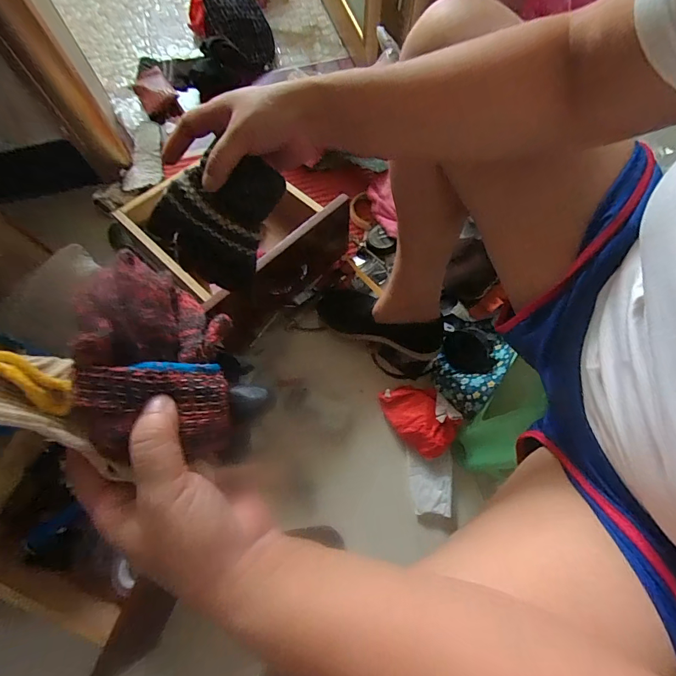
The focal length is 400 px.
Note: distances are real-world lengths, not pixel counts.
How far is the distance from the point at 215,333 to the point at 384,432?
53.4 centimetres

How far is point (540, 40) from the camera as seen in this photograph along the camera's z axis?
0.895ft

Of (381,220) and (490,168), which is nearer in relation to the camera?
(490,168)

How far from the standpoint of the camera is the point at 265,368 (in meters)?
0.721

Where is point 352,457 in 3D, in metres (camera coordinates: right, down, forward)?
(0.026, 0.215, 0.717)

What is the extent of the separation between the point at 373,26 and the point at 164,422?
930 mm

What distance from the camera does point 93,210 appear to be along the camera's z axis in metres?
0.855

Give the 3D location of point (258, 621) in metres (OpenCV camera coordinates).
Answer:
(-0.036, 0.129, 0.180)

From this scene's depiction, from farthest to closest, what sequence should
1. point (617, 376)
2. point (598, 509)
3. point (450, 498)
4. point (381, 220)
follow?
1. point (381, 220)
2. point (450, 498)
3. point (598, 509)
4. point (617, 376)

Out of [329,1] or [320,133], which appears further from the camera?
[329,1]

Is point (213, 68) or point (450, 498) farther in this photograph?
point (213, 68)

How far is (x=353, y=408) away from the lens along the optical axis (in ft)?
2.375

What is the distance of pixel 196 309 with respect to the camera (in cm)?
27.0

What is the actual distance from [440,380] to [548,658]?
522 mm

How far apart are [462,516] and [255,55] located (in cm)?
116.1

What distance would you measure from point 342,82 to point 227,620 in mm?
355

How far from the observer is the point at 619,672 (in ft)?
0.608

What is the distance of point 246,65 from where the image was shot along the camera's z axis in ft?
3.289

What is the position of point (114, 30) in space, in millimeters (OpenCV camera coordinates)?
(-630, -867, 1119)

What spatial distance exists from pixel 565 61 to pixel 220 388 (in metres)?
0.315

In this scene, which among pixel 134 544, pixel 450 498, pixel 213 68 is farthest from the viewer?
pixel 213 68

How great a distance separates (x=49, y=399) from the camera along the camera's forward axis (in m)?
0.204

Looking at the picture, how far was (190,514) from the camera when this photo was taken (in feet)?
0.603
